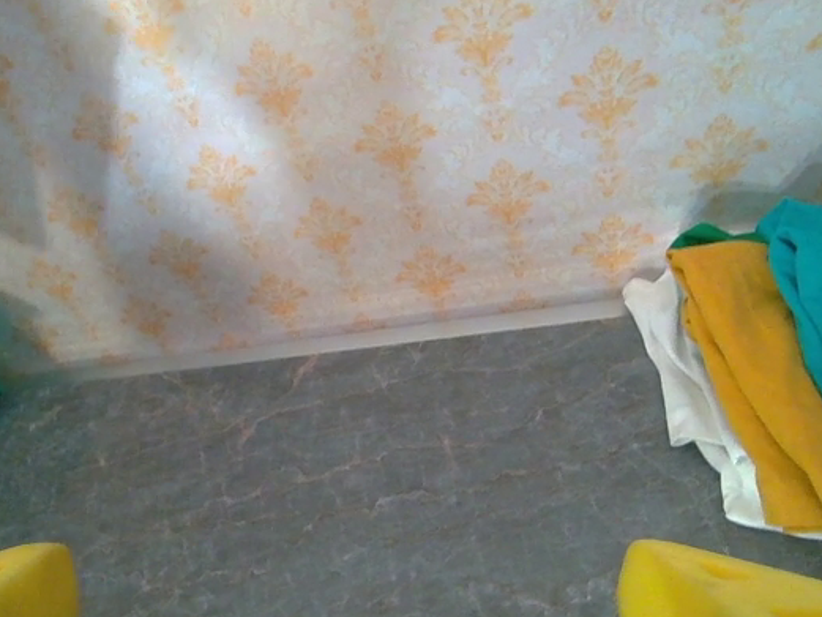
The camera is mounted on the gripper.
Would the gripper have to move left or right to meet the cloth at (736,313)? Right, as far as I can tell.
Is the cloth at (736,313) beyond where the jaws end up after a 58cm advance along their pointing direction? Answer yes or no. no
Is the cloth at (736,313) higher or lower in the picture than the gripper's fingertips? The cloth at (736,313) is higher in the picture.
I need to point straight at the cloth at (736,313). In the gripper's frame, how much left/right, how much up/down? It's 22.6cm to the right and 6.9cm down in the gripper's frame.
